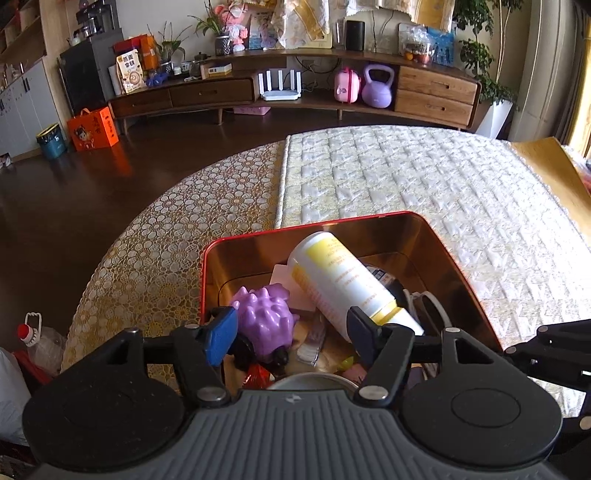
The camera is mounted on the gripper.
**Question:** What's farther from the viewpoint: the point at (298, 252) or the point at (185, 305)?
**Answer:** point at (185, 305)

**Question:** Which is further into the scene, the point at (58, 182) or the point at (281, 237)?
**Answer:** point at (58, 182)

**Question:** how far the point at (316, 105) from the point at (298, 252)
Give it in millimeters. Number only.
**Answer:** 1570

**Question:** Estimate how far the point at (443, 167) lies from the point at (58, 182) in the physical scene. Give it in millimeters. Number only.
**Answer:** 2250

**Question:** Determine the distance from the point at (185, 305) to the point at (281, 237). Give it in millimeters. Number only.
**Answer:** 115

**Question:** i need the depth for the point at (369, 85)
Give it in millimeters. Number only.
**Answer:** 1368

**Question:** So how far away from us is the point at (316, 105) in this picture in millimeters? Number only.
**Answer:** 1513

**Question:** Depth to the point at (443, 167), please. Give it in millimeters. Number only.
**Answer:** 395

